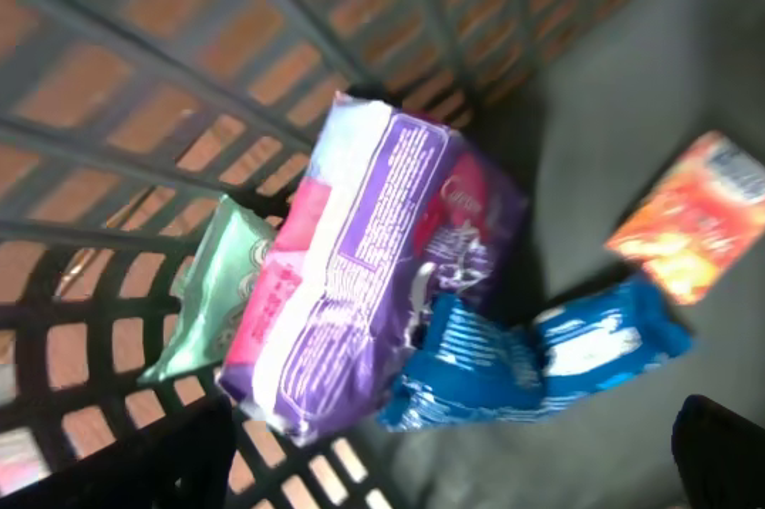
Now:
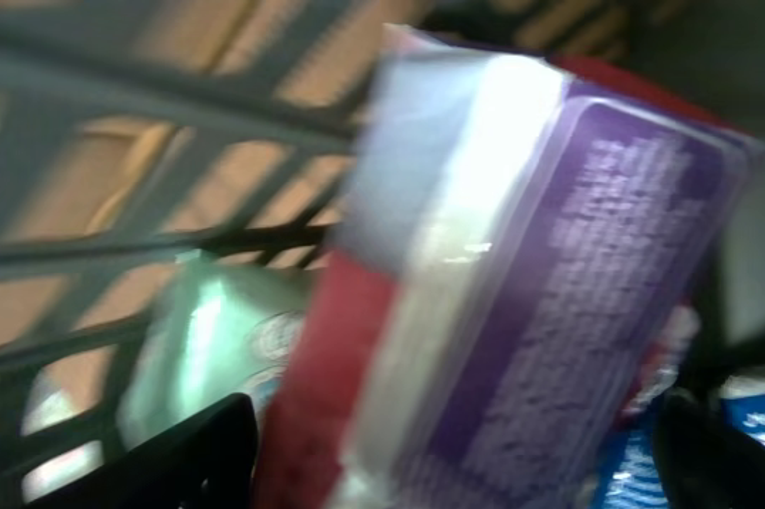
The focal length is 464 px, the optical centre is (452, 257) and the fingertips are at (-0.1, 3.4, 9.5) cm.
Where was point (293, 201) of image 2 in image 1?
[281, 180]
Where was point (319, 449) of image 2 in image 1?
[288, 274]
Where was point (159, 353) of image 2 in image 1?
[202, 251]
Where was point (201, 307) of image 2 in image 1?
[230, 223]
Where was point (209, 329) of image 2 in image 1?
[232, 237]
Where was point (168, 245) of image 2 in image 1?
[217, 188]
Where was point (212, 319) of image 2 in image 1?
[235, 231]
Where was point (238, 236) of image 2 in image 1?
[251, 196]
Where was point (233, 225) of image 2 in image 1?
[251, 187]
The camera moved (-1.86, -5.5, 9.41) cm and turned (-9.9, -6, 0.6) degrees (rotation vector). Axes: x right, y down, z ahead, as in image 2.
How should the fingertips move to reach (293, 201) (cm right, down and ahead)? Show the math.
In image 1: (281, 180)
Lens distortion: small
Without the rotation = (281, 180) rotated by (9.9, 6, -0.6) degrees = (327, 100)
Parallax in y = 100 - 201 = -101 px
Pixels from centre = 100 - 257 = -157 px
Depth = (focal length * move down - pixels from centre * move ahead) / parallax = (464 * (-5.5) - (-157) * 9.41) / (-101) = (-2552 - (-1477.37)) / (-101) = -1074.63 / (-101) = 10.6 cm
Right of the camera = (x - centre x) * depth / focal length = (293 - 452) * 10.6 / 464 = -3.6 cm
Down from the camera = (y - centre y) * depth / focal length = (201 - 257) * 10.6 / 464 = -1.3 cm
Offset = (right, down, depth) - fingertips = (-3.6, -1.3, 10.6) - (-0.1, 3.4, 9.5) = (-3.5, -4.7, 1.1) cm
Would the fingertips close on that exact spot? no
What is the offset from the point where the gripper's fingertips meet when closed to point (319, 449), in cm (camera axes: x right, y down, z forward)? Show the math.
In image 1: (288, 274)
Lens distortion: small
Without the rotation = (288, 274) rotated by (9.9, 6, -0.6) degrees = (340, 196)
Parallax in y = 196 - 449 = -253 px
Pixels from centre = 196 - 257 = -61 px
Depth = (focal length * move down - pixels from centre * move ahead) / parallax = (464 * (-5.5) - (-61) * 9.41) / (-253) = (-2552 - (-574.01)) / (-253) = -1977.99 / (-253) = 7.8 cm
Right of the camera = (x - centre x) * depth / focal length = (319 - 452) * 7.8 / 464 = -2.2 cm
Down from the camera = (y - centre y) * depth / focal length = (449 - 257) * 7.8 / 464 = 3.2 cm
Offset = (right, down, depth) - fingertips = (-2.2, 3.2, 7.8) - (-0.1, 3.4, 9.5) = (-2.1, -0.2, -1.7) cm
Would the fingertips close on that exact spot? maybe
